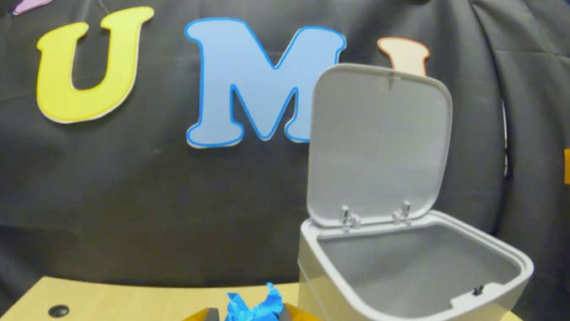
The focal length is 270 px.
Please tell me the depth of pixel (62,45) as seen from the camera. 47.0 cm
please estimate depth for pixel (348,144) 33.0 cm
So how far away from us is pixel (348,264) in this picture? 34.3 cm
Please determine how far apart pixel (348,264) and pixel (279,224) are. 31.6 cm
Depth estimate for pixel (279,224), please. 64.1 cm
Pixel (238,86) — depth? 59.6 cm
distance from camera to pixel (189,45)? 56.7 cm
